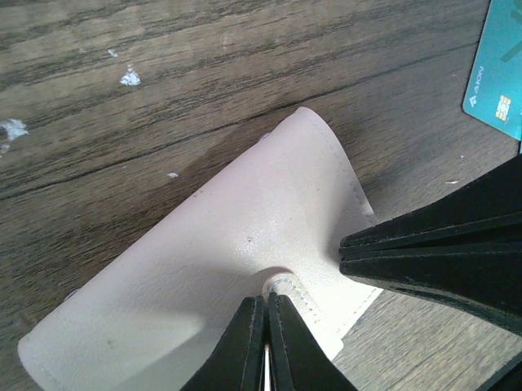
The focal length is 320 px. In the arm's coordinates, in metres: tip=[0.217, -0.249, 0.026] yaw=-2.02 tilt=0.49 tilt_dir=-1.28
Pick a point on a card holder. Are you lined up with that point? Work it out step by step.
Card holder: at (245, 228)
Where the gripper would land: (244, 289)
Gap right in the picture ≈ -0.006 m
Gap up in the picture ≈ 0.026 m
Picture right, in the arm's axes = (cos(yaw), sin(yaw)) = (cos(-2.02), sin(-2.02)) = (-0.434, -0.901)
Picture up, in the arm's axes = (-sin(yaw), cos(yaw)) = (0.901, -0.434)
Move = gap right · picture right + gap up · picture up = -0.006 · (-0.434, -0.901) + 0.026 · (0.901, -0.434) = (0.026, -0.006) m
New position = tip + move = (0.217, -0.249) + (0.026, -0.006) = (0.243, -0.255) m
Distance to move = √(0.026² + (-0.006)²) = 0.027 m
Lined up (within 0.02 m)? 0.027 ≥ 0.02, so no
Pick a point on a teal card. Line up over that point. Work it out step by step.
Teal card: at (497, 73)
Where the gripper would land: (244, 289)
Gap right in the picture ≈ 0.126 m
Gap up in the picture ≈ 0.086 m
Picture right, in the arm's axes = (cos(yaw), sin(yaw)) = (cos(-2.02), sin(-2.02)) = (-0.434, -0.901)
Picture up, in the arm's axes = (-sin(yaw), cos(yaw)) = (0.901, -0.434)
Move = gap right · picture right + gap up · picture up = 0.126 · (-0.434, -0.901) + 0.086 · (0.901, -0.434) = (0.023, -0.151) m
New position = tip + move = (0.217, -0.249) + (0.023, -0.151) = (0.240, -0.400) m
Distance to move = √(0.023² + (-0.151)²) = 0.153 m
Already lined up (within 0.02 m)? 0.153 ≥ 0.02, so no
